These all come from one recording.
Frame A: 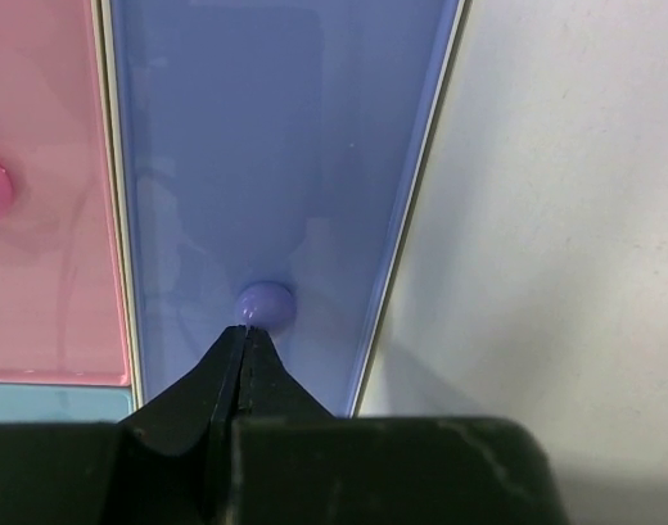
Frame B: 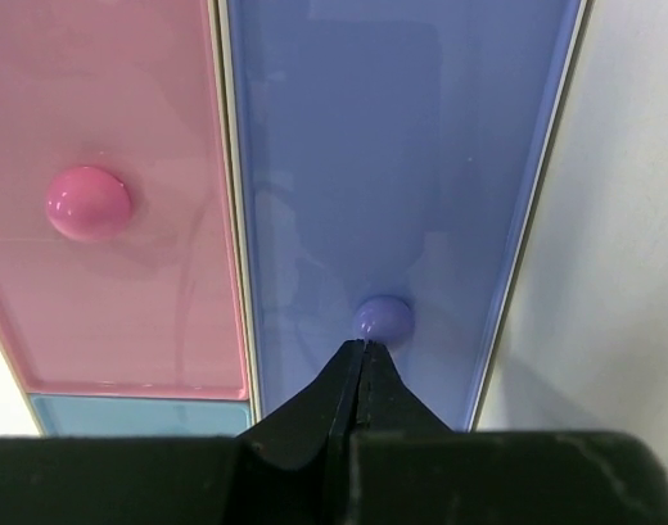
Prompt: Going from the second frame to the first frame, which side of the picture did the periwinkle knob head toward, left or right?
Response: Left

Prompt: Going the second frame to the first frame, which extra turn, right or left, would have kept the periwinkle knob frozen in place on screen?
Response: Left

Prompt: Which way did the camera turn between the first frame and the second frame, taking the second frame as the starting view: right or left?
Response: Right

